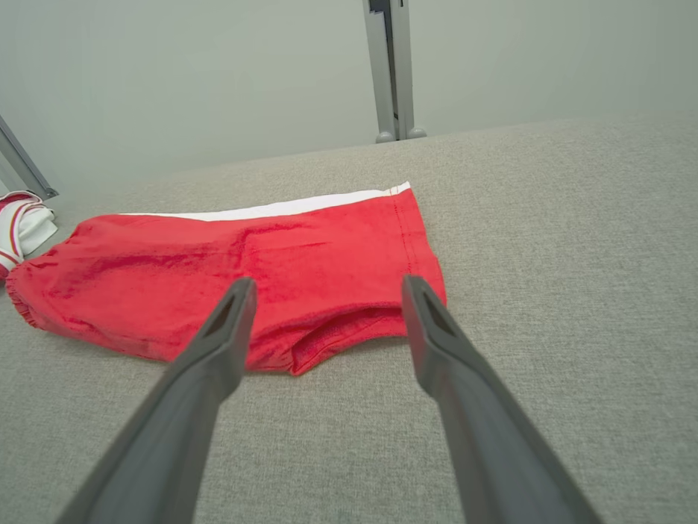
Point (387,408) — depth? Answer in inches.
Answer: ~7.9 inches.
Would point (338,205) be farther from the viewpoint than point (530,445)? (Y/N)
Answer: Y.
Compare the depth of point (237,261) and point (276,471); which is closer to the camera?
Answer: Point (276,471).
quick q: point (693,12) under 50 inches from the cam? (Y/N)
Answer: Y.
